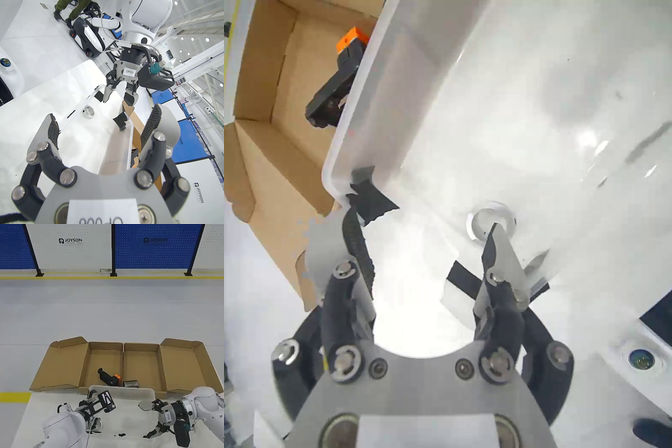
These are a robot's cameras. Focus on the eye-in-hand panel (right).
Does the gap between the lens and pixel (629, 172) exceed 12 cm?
yes
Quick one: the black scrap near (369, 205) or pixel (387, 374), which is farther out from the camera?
the black scrap near (369, 205)
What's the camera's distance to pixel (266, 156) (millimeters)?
270 mm
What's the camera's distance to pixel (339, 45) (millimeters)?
195 mm
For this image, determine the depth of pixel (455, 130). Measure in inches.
8.8 in
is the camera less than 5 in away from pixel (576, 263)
no
